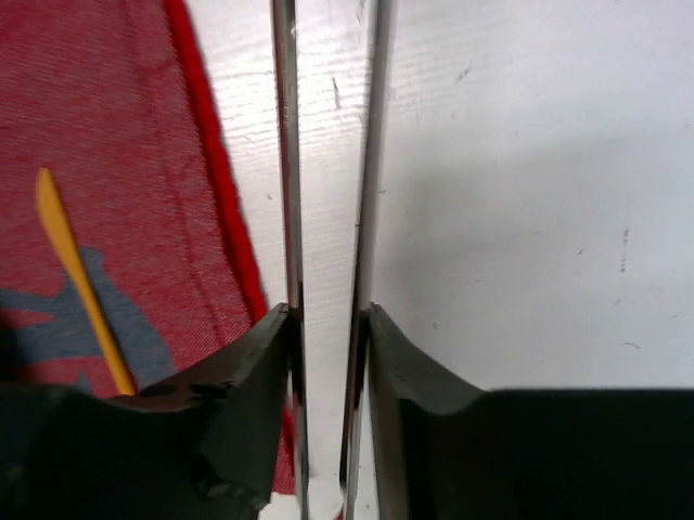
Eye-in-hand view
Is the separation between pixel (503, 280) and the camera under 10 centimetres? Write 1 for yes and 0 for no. 0
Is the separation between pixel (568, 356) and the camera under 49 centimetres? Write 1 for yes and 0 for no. 1
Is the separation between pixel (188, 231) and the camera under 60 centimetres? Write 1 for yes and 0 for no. 1
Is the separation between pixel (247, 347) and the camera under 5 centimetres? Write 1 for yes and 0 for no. 0
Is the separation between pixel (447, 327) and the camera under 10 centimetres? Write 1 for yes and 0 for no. 0
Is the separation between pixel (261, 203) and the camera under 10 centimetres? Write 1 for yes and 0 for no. 0
